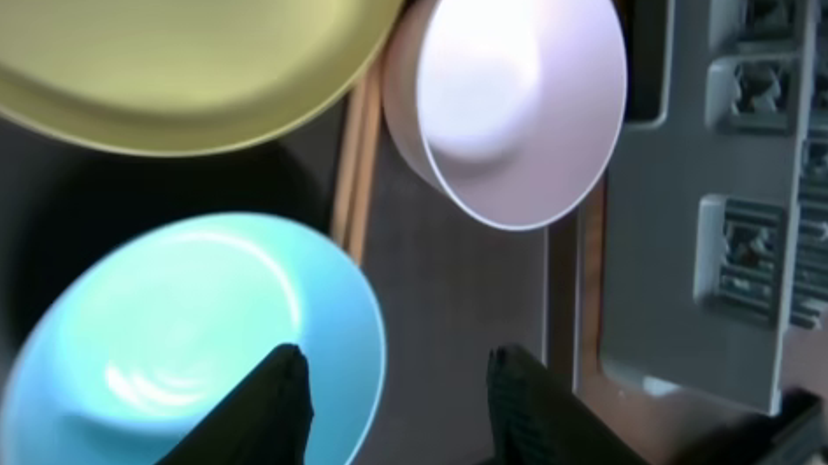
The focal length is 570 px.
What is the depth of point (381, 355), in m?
0.21
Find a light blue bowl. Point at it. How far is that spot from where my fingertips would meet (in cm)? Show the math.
Where the fingertips would meet: at (387, 373), depth ≈ 9.5 cm
Light blue bowl: at (227, 285), depth ≈ 22.2 cm
Forward = object depth − fingertip depth = 22.2 − 9.5 = 12.7 cm
Right of the fingertips ≈ -6.4 cm
Down from the fingertips ≈ 1.1 cm
Straight-line distance = √(forward² + right² + down²) = √(12.7² + (-6.4)² + 1.1²) = 14.3 cm
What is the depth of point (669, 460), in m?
0.42
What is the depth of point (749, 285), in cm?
28.8
